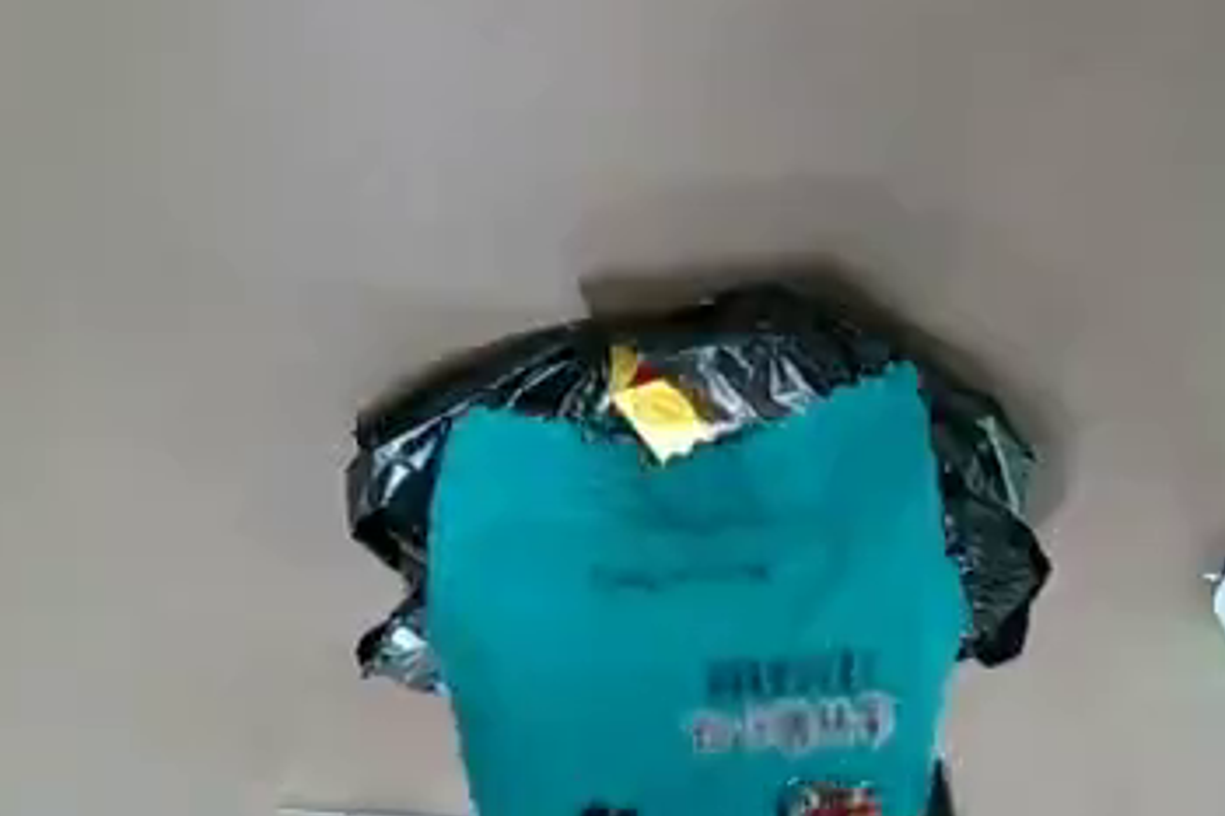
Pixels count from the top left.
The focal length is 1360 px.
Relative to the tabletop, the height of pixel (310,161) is 0 millimeters.
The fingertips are 387 millimeters off the tabletop.
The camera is 458 millimeters above the tabletop.
